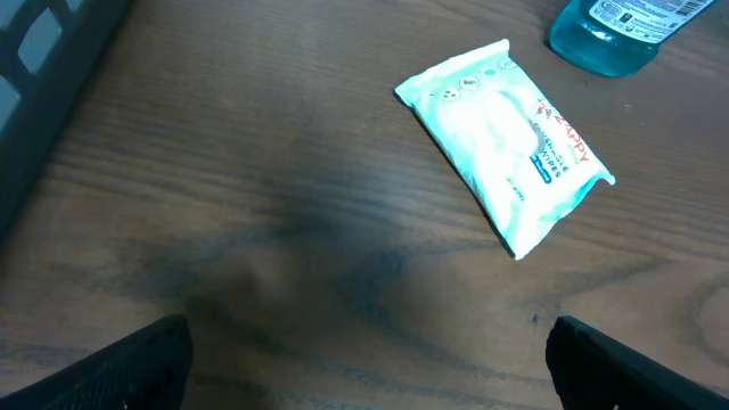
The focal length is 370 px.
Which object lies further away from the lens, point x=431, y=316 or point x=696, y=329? point x=696, y=329
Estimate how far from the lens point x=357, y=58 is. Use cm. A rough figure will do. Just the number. 25
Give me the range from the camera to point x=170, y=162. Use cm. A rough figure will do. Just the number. 19
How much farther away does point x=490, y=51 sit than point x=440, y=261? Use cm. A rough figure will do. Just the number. 4
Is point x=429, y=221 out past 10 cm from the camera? yes
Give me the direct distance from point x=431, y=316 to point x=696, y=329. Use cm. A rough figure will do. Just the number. 18
